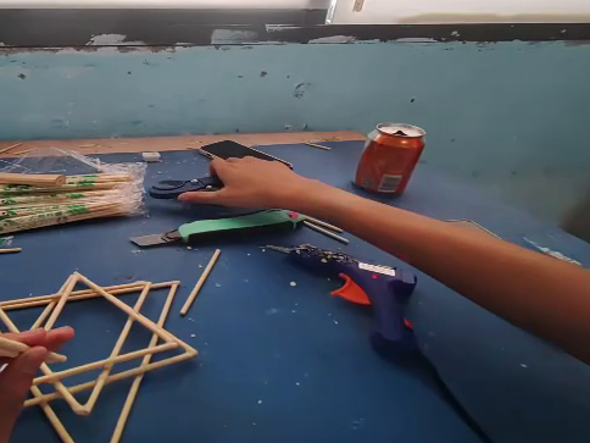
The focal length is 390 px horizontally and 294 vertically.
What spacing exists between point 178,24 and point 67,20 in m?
0.19

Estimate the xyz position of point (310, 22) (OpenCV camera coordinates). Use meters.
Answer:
(0.042, -0.466, 0.655)

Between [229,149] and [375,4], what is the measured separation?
44.9cm

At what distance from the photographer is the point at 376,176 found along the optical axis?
561mm

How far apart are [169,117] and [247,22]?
26.6 centimetres

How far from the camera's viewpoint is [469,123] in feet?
3.31

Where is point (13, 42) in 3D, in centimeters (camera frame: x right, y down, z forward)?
(-44.0, -37.2, 47.0)

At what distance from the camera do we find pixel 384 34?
0.73 m

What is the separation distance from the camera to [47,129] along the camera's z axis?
605 millimetres

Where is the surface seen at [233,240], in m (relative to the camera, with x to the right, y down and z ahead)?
(-0.065, 0.028, 0.430)

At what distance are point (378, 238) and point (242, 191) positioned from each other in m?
0.14

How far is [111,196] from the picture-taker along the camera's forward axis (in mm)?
429

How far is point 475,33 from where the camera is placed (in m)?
0.80

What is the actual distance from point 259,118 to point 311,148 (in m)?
0.17

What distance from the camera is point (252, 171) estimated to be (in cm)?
41.9

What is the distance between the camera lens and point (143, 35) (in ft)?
1.79

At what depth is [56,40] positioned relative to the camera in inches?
19.51
